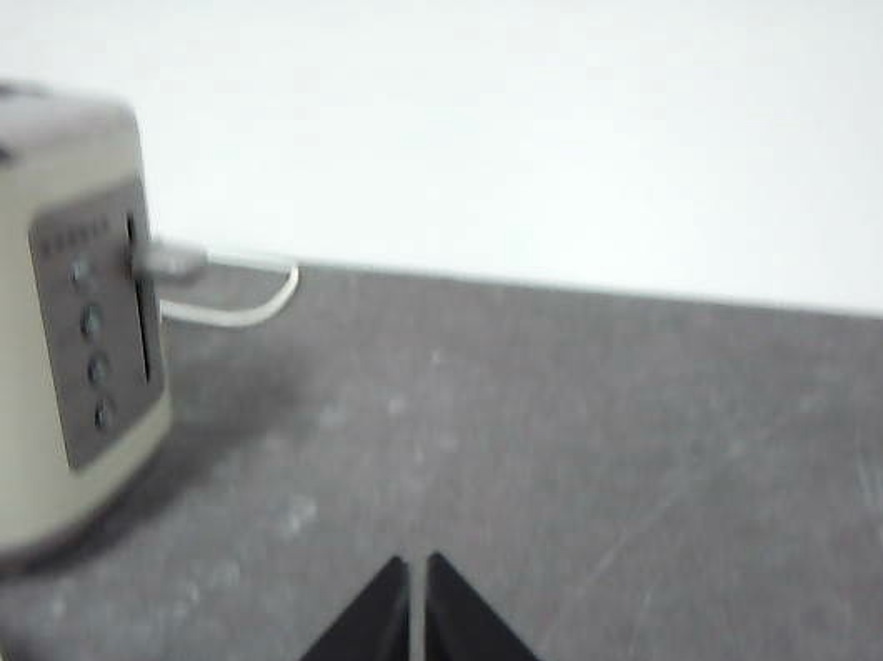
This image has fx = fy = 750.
(1) If the gripper moved sideways into the toaster, which side of the gripper, left or right, would lead into the contact, as the camera sees it?
A) right
B) left
Solution: B
(2) If the hand sits mid-frame, which side of it, right or left, has more room to spare because of the toaster?
A) right
B) left
Solution: A
